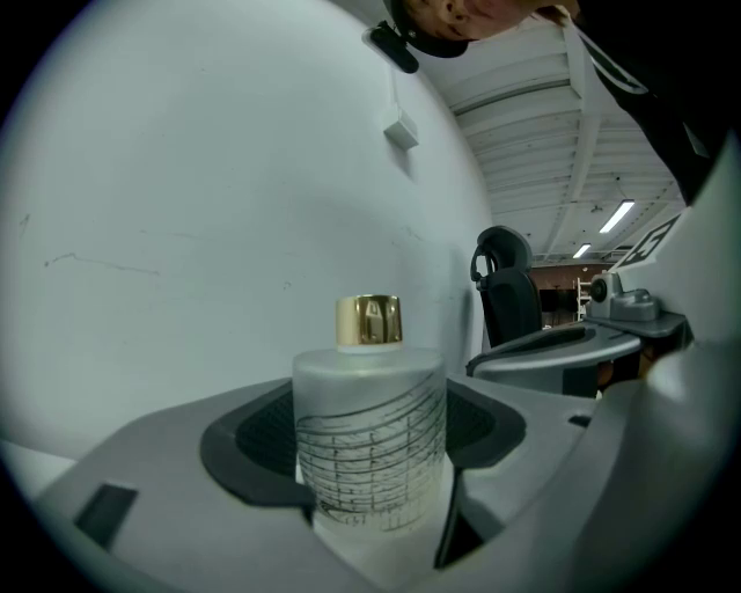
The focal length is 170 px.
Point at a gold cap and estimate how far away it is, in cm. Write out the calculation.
Location: (368, 320)
Edges: (366, 295), (369, 344)
Apparent size = sqrt((369 - 366)**2 + (344 - 295)**2) = 49 px
True size ~ 1.9 cm
Distance from the camera = focal length * true size / apparent size = 170 * 1.9 / 49 = 6.6 cm
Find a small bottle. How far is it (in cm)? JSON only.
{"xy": [372, 436], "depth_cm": 5.2}
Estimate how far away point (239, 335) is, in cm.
14.0
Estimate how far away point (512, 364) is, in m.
0.081
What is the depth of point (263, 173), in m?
0.151
